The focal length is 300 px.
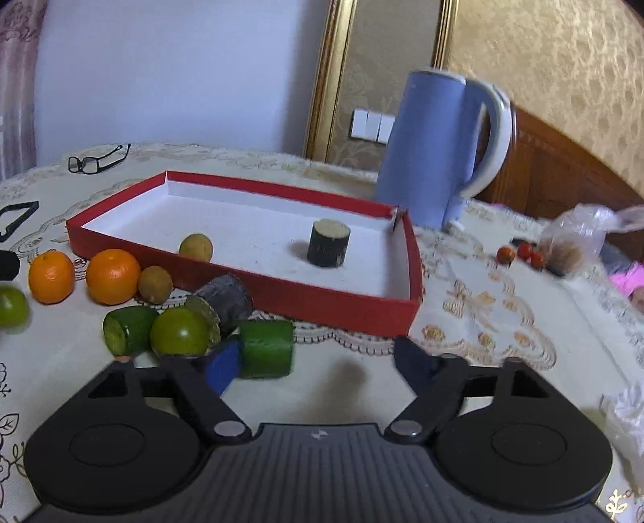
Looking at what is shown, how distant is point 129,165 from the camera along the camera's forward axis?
19.12 inches

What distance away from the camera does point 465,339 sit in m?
0.21

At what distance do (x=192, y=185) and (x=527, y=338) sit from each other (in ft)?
1.38

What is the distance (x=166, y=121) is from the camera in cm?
86.6

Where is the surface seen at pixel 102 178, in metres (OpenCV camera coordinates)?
(-0.383, -0.160, 0.413)

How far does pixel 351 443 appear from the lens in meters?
0.05

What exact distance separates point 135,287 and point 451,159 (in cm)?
39.4

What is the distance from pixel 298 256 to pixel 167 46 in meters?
1.01

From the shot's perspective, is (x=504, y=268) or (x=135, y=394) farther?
(x=504, y=268)

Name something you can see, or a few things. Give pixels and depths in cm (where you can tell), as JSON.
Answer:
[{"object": "cloth", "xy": [50, 335]}, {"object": "dark cylinder", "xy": [227, 300], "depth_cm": 17.0}, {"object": "green fruit", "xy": [179, 332], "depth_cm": 14.2}]

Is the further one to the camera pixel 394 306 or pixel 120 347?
pixel 394 306

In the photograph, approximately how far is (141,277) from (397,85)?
0.92 meters

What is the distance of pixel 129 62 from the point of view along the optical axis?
0.73m

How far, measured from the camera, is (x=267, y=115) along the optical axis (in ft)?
2.96

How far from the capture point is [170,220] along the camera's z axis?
304 millimetres

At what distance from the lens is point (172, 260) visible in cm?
19.4

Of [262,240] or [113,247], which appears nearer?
[113,247]

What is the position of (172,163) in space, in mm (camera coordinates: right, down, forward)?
(-285, -204, 512)
